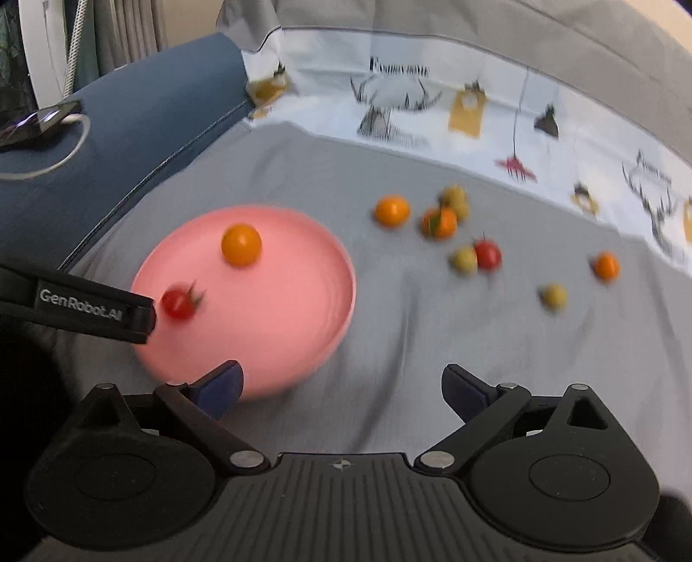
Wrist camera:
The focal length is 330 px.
In this image, the depth of the red tomato is roughly 24.3cm.
In reality, the orange is 4.0cm wide.
Relative to the camera, the pink plate sits at a depth of 26.0cm.
